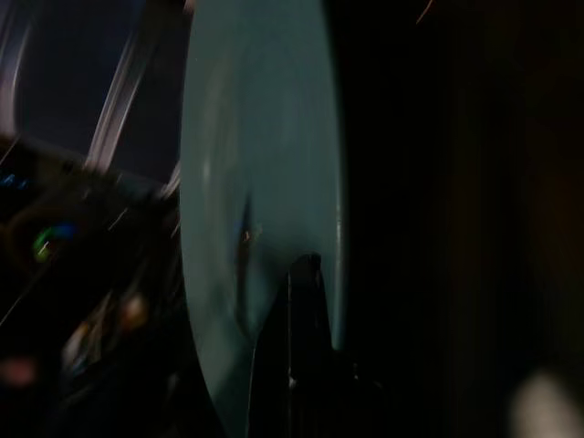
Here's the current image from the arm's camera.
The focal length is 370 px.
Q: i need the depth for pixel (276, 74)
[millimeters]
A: Depth: 143 mm.
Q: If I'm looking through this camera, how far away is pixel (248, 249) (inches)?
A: Estimated at 7.0 in.
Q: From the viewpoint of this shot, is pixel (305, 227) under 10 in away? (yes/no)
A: yes
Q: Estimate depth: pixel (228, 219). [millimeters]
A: The depth is 201 mm.
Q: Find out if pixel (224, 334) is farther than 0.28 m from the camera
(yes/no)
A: no
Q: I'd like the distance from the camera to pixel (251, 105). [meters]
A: Depth: 0.169 m.
